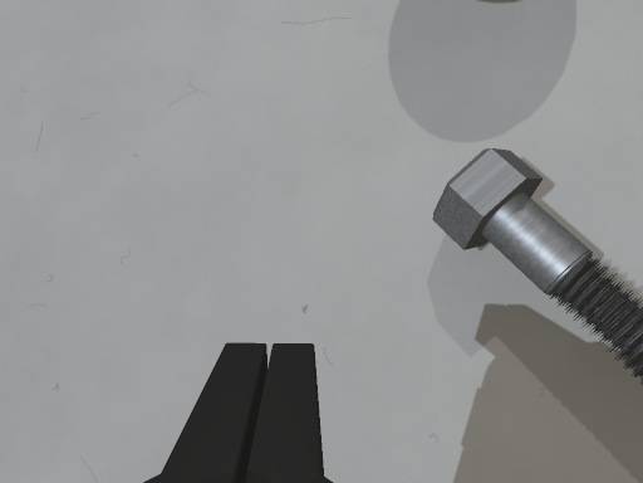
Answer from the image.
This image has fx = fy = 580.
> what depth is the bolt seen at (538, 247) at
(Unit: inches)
The depth is 7.0 in.
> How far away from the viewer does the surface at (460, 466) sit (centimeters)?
Somewhere near 18.9 cm.
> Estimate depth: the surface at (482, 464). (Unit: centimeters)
18.8 cm or so.
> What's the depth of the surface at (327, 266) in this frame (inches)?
The camera is 8.7 in from the surface at (327, 266).
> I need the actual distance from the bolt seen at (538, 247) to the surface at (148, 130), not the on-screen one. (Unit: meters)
It's about 0.177 m.
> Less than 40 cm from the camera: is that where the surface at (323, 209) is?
yes
